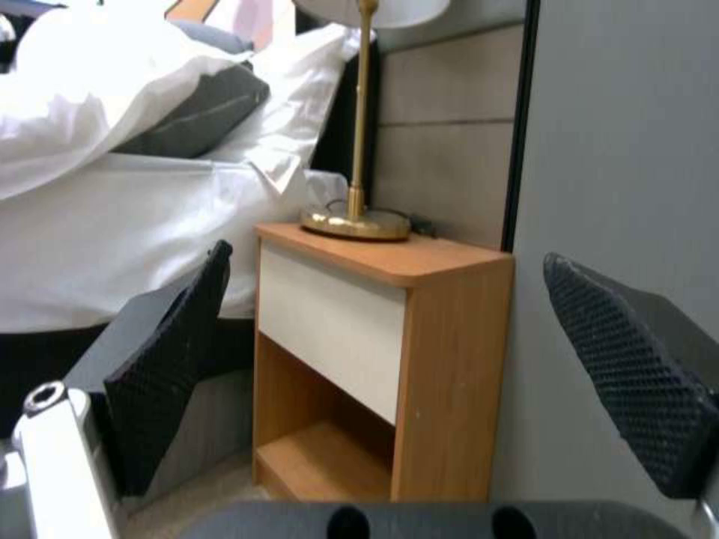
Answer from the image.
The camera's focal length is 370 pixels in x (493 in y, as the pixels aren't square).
<question>What is the depth value of the spot at pixel (521, 427)?</question>
<answer>roughly 664 mm</answer>
<question>How far back from the lens is the spot at pixel (172, 260)?</question>
<answer>roughly 614 mm</answer>
<question>Length of the straight line joining the spot at pixel (261, 109) and the spot at pixel (475, 344)?</question>
<answer>roughly 573 mm</answer>
<question>Which is at less depth: the spot at pixel (489, 307) or the spot at pixel (403, 49)?</question>
<answer>the spot at pixel (489, 307)</answer>
<question>What's the distance from my viewpoint to the spot at pixel (597, 210)?</question>
<answer>roughly 555 mm</answer>
<question>Of the two, the spot at pixel (475, 344) and the spot at pixel (261, 109), which is closest to the camera?</question>
<answer>the spot at pixel (475, 344)</answer>
<question>Distance of the spot at pixel (172, 260) relative to the spot at pixel (489, 307)?</question>
<answer>roughly 538 mm</answer>
